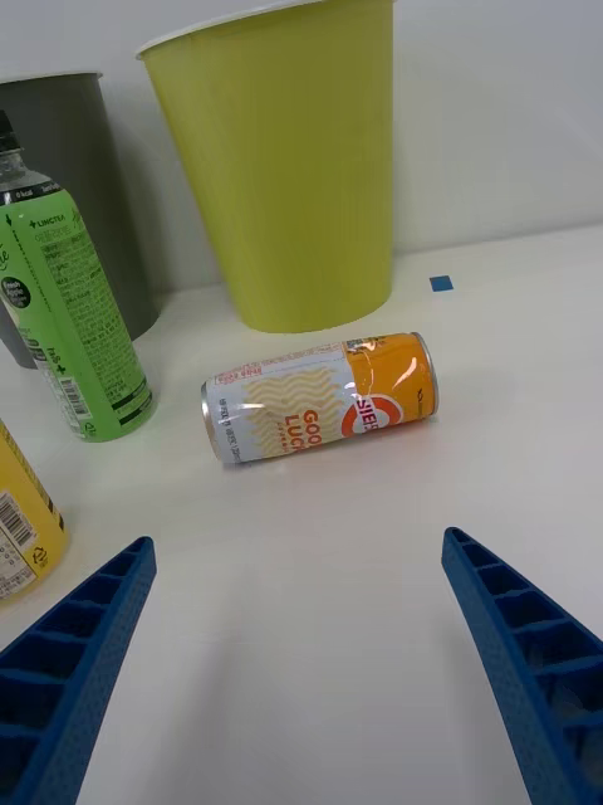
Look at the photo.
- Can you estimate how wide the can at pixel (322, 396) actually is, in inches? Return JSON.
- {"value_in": 2.2}
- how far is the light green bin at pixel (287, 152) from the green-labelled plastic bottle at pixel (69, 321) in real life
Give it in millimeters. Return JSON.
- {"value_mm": 192}
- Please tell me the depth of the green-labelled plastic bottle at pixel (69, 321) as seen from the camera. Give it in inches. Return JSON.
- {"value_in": 11.9}
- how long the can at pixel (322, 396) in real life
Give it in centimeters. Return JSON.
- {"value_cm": 13.1}
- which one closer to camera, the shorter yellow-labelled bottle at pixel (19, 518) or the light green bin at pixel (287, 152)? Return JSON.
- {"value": "shorter yellow-labelled bottle"}
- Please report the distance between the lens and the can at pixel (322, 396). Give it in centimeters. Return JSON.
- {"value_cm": 27.5}
